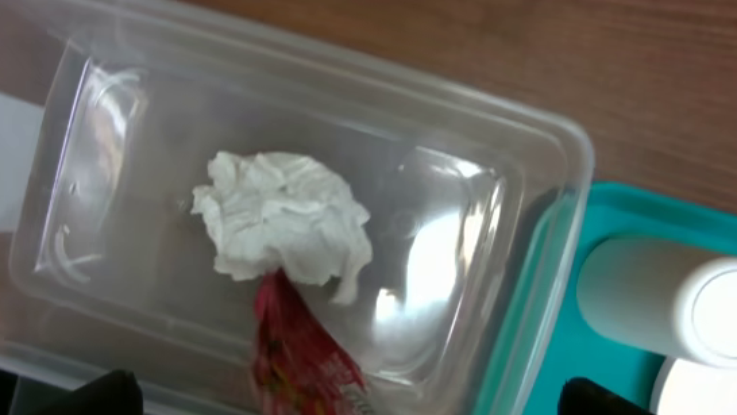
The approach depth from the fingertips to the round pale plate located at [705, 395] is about 151 millimetres.
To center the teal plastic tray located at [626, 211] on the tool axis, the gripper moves 189 millimetres right and 42 millimetres down.
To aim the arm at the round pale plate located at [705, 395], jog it 244 millimetres right and 155 millimetres down.
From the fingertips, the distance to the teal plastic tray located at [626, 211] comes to 283 millimetres.
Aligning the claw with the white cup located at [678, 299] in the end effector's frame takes 165 millimetres right and 51 millimetres down.
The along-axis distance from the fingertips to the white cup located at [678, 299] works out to 113 millimetres.
